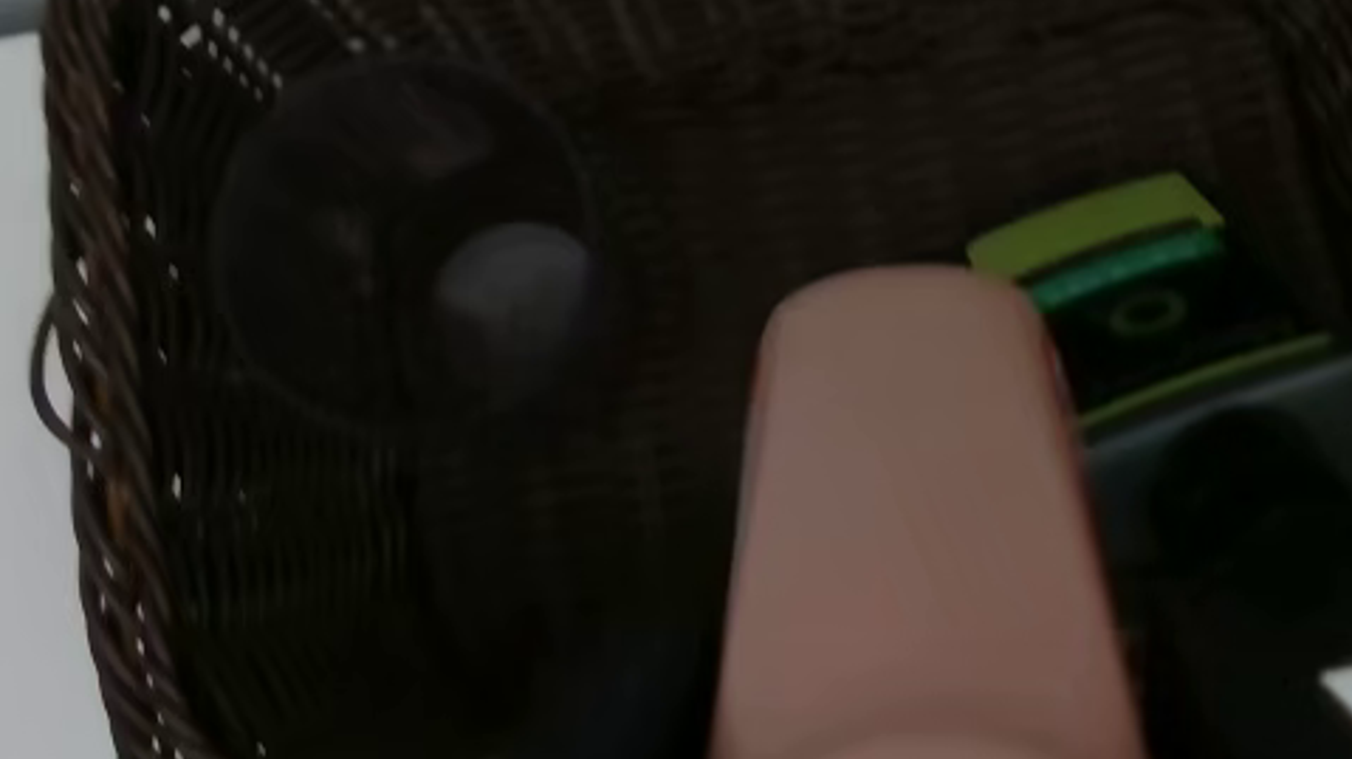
Is the width of the purple cup above 6 centimeters? Yes
How far is the dark grey box located at column 1217, row 390 from the purple cup located at column 410, row 252, in centimeters? Around 21.2 centimeters
